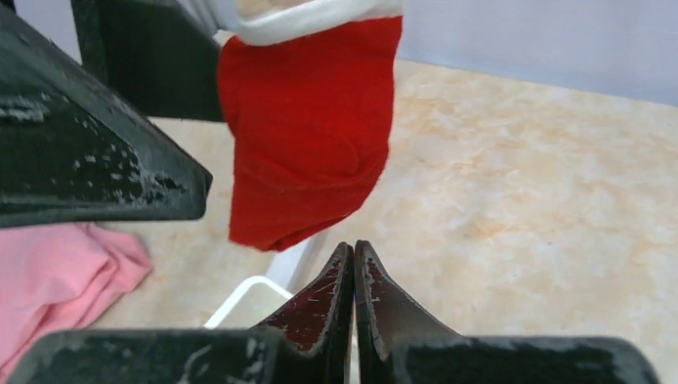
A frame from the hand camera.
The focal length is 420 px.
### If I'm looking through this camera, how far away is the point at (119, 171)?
About 9.4 cm.

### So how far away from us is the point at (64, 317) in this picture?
About 47.1 cm.

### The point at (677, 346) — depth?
About 35.6 cm.

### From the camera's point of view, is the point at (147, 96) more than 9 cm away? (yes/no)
Yes.

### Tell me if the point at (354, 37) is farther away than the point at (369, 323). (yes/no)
Yes.

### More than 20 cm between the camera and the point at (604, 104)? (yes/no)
Yes.

